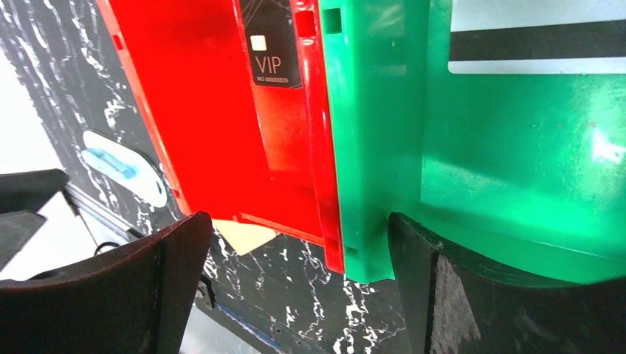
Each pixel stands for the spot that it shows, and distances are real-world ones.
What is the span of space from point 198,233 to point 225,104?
96 millimetres

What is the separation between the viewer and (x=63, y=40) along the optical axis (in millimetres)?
347

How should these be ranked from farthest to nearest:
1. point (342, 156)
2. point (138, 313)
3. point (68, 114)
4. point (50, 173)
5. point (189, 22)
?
point (68, 114)
point (50, 173)
point (189, 22)
point (342, 156)
point (138, 313)

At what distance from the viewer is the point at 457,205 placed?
0.595 feet

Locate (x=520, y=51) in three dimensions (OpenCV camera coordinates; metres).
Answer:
(0.086, -0.054, 0.132)

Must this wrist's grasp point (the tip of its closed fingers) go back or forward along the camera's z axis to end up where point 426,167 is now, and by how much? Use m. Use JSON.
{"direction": "forward", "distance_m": 0.031}

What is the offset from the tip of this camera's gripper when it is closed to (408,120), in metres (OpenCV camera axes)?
(0.053, -0.046, 0.002)

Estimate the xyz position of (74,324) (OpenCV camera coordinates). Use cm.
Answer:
(-4.8, 2.9, 6.3)

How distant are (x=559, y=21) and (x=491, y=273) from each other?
0.108m

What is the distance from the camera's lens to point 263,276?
35.8 cm

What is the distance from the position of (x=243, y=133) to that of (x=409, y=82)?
115 mm

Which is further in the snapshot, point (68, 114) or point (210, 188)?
point (68, 114)

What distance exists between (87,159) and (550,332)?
20.34 inches

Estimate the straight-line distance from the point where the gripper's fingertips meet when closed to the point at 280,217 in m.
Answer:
0.046

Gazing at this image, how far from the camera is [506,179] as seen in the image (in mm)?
161

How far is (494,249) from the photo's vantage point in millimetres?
170

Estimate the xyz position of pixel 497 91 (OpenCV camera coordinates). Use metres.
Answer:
(0.084, -0.041, 0.145)

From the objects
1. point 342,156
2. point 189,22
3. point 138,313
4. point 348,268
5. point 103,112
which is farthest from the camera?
point 103,112

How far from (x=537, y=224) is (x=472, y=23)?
4.15 inches

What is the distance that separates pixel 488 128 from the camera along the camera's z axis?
0.155 m

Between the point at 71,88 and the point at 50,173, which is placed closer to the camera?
the point at 50,173

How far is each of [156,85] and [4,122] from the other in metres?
0.543

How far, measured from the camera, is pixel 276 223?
18.9cm

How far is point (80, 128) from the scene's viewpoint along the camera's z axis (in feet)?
1.450

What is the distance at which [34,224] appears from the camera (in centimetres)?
21.8

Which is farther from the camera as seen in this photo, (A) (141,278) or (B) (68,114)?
(B) (68,114)

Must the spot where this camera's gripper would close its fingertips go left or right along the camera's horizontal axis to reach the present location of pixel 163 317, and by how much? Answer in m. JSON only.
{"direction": "left", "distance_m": 0.040}
